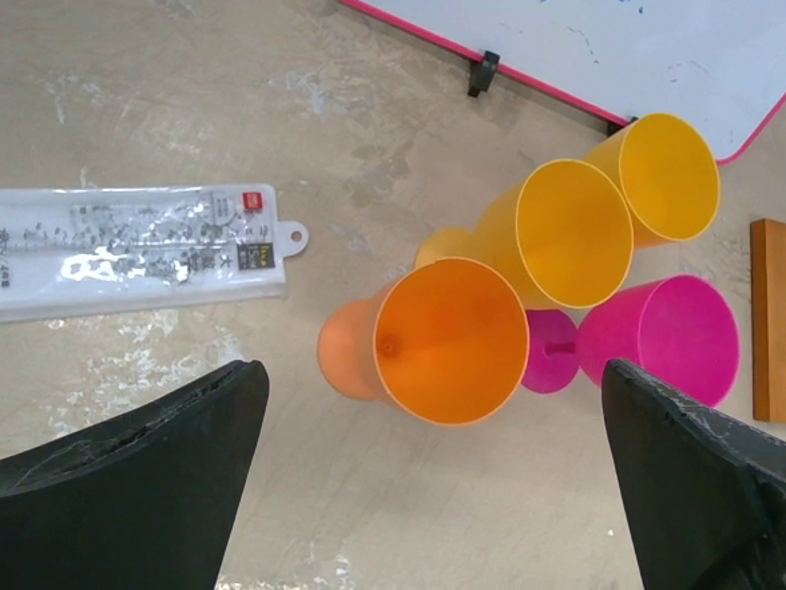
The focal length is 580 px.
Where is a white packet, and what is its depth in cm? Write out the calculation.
Location: (88, 249)
Opposite edges: (141, 189), (143, 308)
Span in pixels = sqrt((143 - 141)^2 + (308 - 189)^2) = 119 px
Actual span: about 7.9 cm
Distance = focal length * actual span / span in pixels = 580 * 7.9 / 119 = 38.5 cm
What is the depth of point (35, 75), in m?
0.366
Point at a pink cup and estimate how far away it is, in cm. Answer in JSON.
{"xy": [663, 325], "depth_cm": 40.7}
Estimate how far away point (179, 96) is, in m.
0.401
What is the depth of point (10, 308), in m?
0.342
